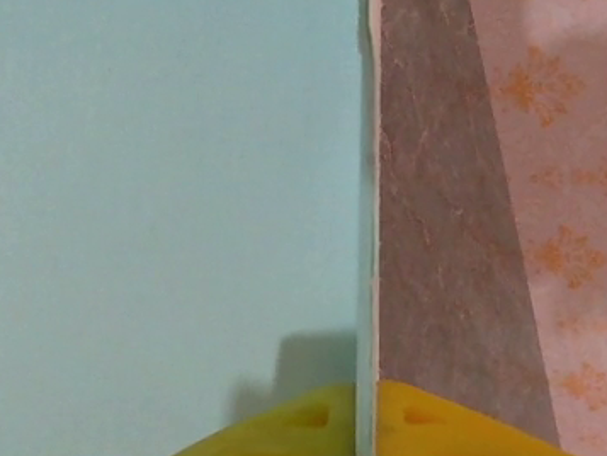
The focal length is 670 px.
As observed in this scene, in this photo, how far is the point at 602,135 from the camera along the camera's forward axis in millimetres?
422

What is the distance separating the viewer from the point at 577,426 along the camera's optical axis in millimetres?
604

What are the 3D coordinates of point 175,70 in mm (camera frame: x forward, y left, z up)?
(137, 26, 33)

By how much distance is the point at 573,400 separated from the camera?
58.7 cm

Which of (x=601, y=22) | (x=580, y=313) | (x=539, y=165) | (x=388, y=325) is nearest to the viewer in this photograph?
(x=388, y=325)

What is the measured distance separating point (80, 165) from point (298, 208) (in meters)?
0.047

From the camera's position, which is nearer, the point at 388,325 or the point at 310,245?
the point at 310,245

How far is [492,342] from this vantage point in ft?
1.512

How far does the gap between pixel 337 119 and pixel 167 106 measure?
0.118ft

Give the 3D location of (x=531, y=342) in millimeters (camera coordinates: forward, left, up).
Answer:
(540, -187, -94)

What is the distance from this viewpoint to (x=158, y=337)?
13.6 cm

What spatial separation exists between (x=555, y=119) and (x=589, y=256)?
0.383 ft

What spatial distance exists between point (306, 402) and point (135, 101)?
8.0 cm

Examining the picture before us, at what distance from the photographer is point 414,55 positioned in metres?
0.347

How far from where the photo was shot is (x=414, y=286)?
357 mm

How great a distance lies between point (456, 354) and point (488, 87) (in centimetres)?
17.9

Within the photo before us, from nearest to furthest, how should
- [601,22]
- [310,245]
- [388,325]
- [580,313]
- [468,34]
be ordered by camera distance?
1. [310,245]
2. [388,325]
3. [601,22]
4. [468,34]
5. [580,313]

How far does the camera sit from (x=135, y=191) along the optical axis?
139 millimetres

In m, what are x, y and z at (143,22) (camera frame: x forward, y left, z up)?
(0.139, 0.033, 0.043)

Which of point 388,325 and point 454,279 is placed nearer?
point 388,325

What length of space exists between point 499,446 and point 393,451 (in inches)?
0.45

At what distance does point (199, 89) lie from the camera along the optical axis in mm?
136
